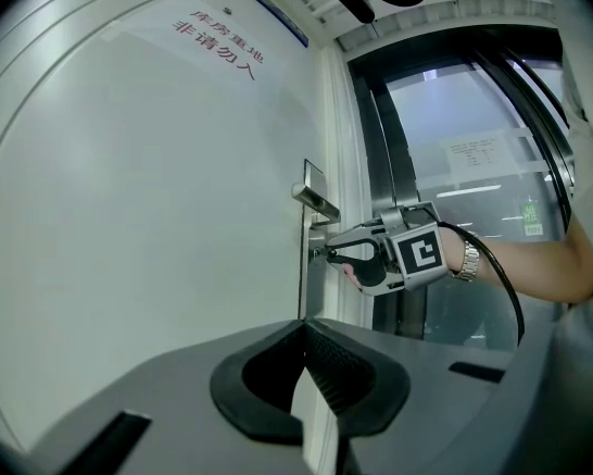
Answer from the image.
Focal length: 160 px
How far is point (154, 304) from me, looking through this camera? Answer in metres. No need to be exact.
Around 0.13 metres
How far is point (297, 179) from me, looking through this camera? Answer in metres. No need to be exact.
Around 0.31 metres
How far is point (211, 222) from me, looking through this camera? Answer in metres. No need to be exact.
Around 0.18 metres
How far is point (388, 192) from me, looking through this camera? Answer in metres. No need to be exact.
Around 0.65 metres
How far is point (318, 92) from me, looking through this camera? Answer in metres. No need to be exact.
Around 0.43 metres
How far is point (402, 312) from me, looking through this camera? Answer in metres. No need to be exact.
Around 0.56 metres
